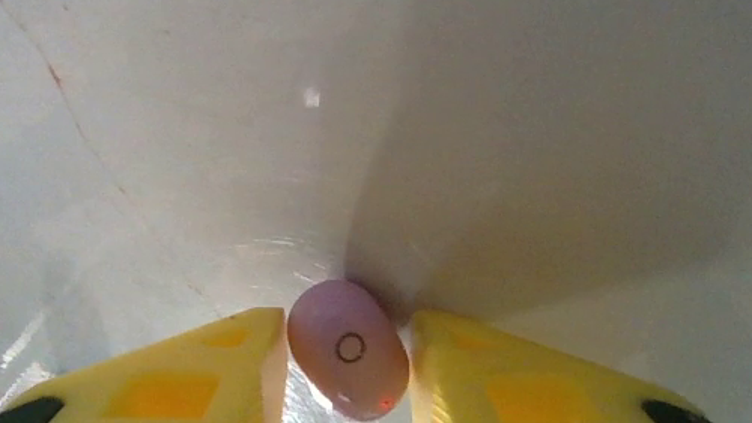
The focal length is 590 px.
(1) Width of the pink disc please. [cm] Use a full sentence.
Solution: The true width of the pink disc is 1.5 centimeters.
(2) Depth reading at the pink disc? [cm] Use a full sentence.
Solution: The depth of the pink disc is 8.7 centimeters.
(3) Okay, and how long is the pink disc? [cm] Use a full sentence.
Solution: A ruler laid along the pink disc would read about 2.1 centimeters.
